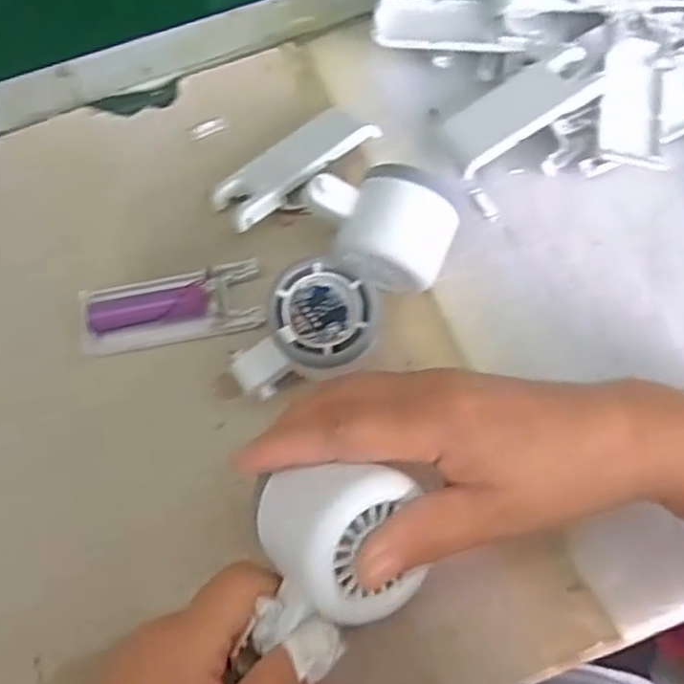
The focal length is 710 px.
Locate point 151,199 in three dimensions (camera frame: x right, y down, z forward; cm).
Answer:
(-11.9, -8.9, 43.1)

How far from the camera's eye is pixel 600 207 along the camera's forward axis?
0.44 m

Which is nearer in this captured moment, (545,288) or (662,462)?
(662,462)

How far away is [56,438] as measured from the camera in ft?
1.28

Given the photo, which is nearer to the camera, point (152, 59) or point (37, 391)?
point (37, 391)

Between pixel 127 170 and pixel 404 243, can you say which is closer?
pixel 404 243

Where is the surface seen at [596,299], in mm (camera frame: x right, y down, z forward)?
(147, -25, 420)

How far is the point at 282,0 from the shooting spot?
0.47 metres

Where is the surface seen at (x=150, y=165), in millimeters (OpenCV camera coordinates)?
(-122, -113, 438)

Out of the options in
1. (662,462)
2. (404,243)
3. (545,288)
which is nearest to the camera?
(662,462)

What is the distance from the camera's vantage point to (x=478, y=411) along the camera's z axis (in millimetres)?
257

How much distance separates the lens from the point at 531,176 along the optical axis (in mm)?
432

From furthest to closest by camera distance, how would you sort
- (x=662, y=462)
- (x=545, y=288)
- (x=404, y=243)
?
(x=545, y=288) → (x=404, y=243) → (x=662, y=462)

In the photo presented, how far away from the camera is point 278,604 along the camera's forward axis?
0.908 ft

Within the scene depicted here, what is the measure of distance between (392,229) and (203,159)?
14.2 cm

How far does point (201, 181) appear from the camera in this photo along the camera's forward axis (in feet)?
1.44

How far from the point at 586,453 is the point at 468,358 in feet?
0.47

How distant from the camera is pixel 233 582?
277 millimetres

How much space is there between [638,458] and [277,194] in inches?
9.24

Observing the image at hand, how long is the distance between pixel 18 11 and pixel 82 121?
199mm

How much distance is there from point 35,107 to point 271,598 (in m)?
0.35

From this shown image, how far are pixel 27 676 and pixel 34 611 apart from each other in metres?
0.03

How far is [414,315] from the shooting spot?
0.41 m
